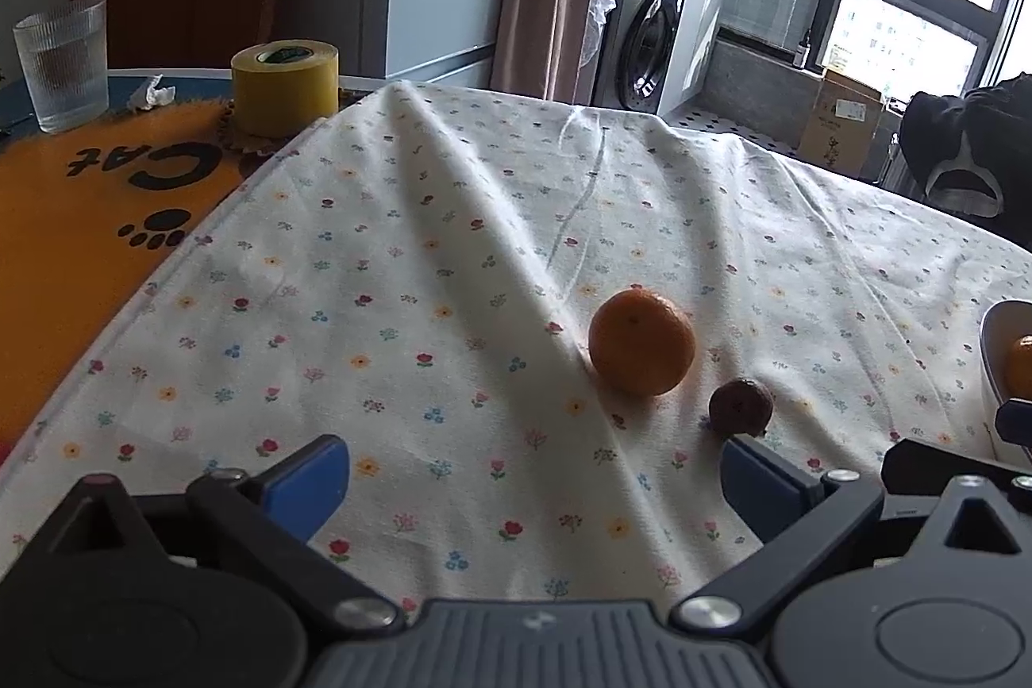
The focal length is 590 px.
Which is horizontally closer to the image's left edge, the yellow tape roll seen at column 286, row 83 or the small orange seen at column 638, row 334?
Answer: the yellow tape roll
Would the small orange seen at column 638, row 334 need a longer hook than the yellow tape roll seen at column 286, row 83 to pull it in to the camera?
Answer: no
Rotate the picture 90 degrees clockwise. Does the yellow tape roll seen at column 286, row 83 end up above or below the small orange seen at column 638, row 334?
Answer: above
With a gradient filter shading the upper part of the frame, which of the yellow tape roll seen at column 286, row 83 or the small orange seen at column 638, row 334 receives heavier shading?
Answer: the yellow tape roll
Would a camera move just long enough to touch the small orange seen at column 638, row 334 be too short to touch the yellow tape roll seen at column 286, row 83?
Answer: yes
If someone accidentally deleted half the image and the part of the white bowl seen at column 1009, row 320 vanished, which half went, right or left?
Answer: right
